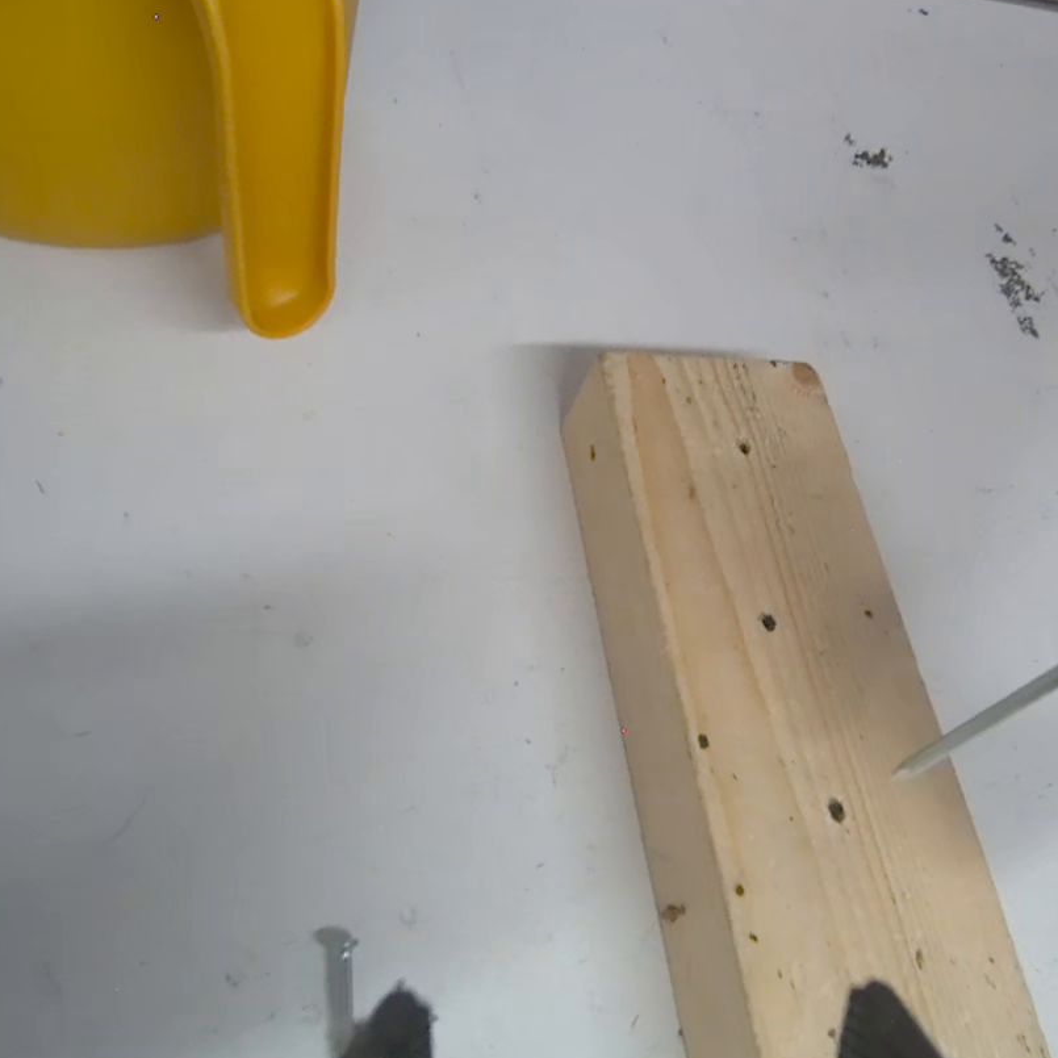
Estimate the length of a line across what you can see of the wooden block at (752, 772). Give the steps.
Real size ~ 8.4 cm
Edges: (635, 797), (936, 734)
Size in the image = sqrt((936 - 635)**2 + (797 - 734)**2) = 308 px
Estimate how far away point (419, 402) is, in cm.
27.7
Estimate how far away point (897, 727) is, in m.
0.24
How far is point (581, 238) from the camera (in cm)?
33.7
